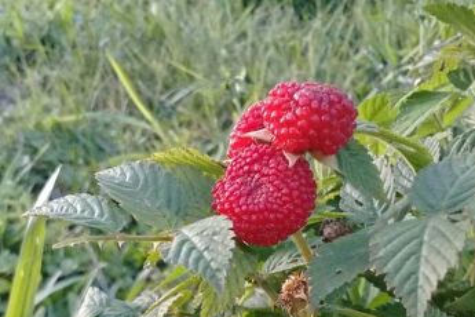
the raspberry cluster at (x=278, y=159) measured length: 0.039 m
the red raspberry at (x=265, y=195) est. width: 0.022 m
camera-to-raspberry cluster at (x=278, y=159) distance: 0.359 m
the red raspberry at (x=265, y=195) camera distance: 0.354 m
